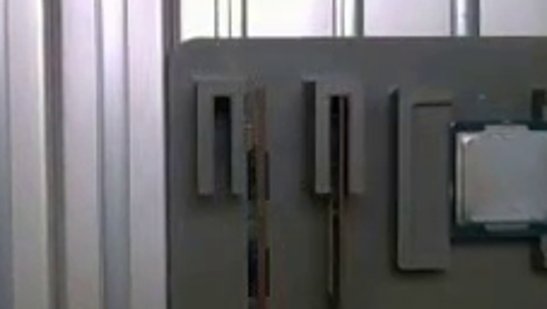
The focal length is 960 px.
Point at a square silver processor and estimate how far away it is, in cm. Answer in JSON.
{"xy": [504, 162], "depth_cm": 30.1}
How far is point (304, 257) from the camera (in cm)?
31.5
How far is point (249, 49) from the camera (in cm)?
31.2
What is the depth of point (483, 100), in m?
0.310
